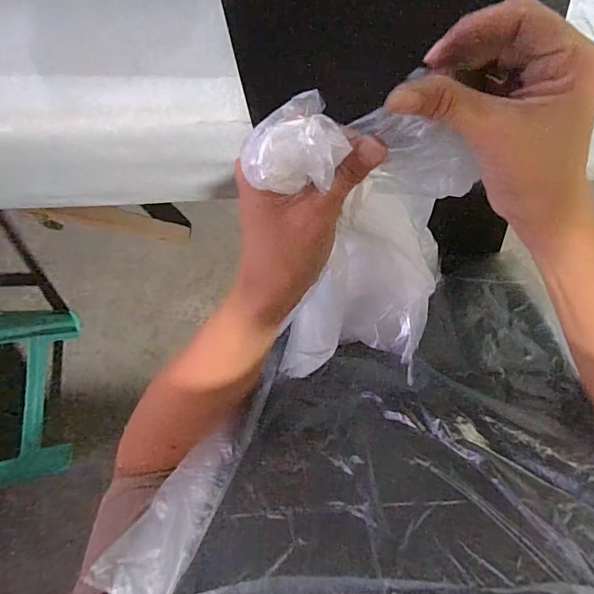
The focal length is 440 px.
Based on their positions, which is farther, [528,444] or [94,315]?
[94,315]

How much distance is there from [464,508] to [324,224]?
175mm

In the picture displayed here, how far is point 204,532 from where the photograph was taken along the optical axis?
10.40 inches

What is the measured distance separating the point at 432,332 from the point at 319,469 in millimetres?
149

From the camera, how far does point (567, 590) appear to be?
0.199 m

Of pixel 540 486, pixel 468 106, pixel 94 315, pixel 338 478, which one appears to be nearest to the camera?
pixel 468 106

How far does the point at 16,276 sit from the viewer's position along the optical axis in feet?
4.448

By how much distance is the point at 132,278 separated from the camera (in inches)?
51.22

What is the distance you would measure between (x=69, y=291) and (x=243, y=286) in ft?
3.940

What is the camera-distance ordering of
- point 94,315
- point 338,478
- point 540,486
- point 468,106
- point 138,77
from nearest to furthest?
point 468,106 < point 540,486 < point 338,478 < point 138,77 < point 94,315

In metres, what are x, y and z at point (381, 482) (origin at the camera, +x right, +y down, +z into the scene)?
(0.053, 0.110, 0.268)

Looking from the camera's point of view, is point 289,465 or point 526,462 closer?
point 526,462

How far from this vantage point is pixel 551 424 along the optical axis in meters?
0.268

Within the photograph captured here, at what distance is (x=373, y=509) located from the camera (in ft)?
0.839

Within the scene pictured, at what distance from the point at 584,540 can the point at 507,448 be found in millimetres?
59

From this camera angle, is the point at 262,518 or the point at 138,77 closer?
the point at 262,518

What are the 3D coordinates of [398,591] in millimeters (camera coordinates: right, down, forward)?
(50, 139, 216)

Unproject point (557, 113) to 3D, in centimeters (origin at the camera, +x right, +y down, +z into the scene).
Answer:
(11.5, -8.1, 17.2)

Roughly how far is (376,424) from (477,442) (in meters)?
0.066

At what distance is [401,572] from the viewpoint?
22.3 centimetres

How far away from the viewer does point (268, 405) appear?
33.0cm

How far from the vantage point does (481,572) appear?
0.707ft

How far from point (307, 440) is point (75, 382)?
1176 mm
